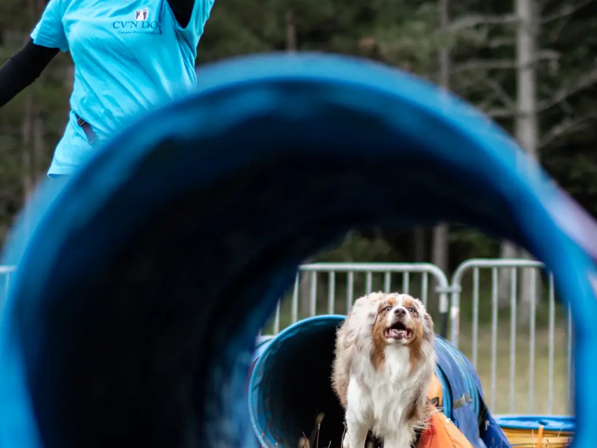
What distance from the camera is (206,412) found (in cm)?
743

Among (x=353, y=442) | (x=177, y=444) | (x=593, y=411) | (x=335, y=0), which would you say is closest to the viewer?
(x=593, y=411)

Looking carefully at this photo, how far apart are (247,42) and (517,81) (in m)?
9.49

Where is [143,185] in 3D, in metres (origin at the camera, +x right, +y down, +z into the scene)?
(-0.32, -0.08, 5.54)

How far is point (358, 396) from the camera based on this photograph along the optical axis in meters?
13.3

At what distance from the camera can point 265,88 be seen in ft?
16.6

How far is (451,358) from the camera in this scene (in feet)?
49.8

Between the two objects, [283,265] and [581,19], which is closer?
[283,265]

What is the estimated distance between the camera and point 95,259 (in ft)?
18.8

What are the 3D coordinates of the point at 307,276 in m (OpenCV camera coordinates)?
(0.10, 0.60, 31.25)

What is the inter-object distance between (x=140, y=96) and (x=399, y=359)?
164 inches

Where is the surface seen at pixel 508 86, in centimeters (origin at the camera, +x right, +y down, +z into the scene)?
(455, -297, 5821)

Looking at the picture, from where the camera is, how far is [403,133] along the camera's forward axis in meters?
4.99

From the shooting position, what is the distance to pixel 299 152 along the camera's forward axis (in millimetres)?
6026

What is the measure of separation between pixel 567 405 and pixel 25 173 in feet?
95.0

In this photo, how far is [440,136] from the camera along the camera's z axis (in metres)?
4.90

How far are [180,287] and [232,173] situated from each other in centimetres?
99

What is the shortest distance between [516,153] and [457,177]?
2.40 ft

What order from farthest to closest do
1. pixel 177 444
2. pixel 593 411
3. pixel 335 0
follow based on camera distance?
1. pixel 335 0
2. pixel 177 444
3. pixel 593 411

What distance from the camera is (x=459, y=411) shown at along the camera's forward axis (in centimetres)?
1485

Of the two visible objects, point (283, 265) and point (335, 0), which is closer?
point (283, 265)

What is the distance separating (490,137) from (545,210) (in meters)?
0.18

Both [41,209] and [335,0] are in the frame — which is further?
[335,0]
